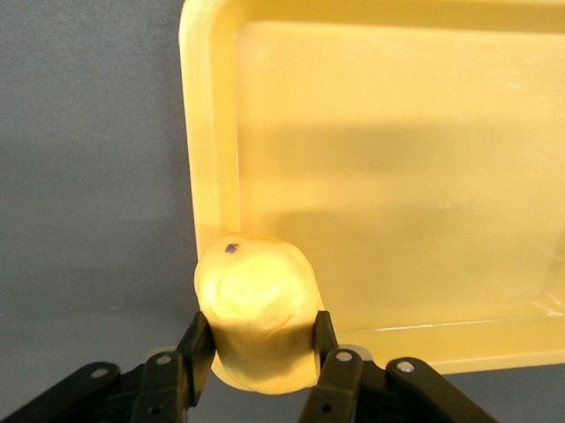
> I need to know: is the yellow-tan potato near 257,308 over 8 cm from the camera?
yes
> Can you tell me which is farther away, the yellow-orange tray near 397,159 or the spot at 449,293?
The spot at 449,293 is further.
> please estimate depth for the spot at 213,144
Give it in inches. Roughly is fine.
The spot at 213,144 sits about 7 in away.
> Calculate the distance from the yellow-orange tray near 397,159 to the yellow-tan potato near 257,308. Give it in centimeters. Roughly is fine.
They're about 14 cm apart.
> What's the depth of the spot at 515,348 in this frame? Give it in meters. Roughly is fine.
It's about 0.29 m away.
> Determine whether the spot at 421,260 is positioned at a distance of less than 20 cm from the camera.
no
